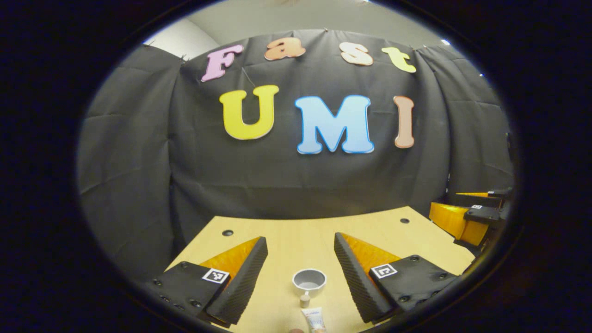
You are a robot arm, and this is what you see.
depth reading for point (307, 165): 76.2 centimetres
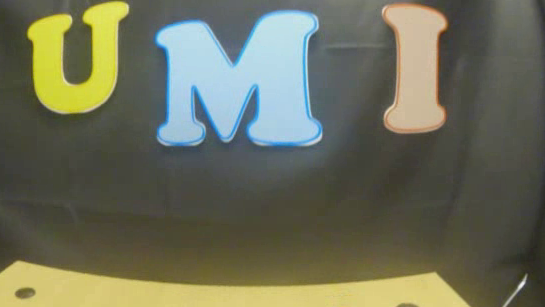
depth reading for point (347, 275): 66.3 centimetres
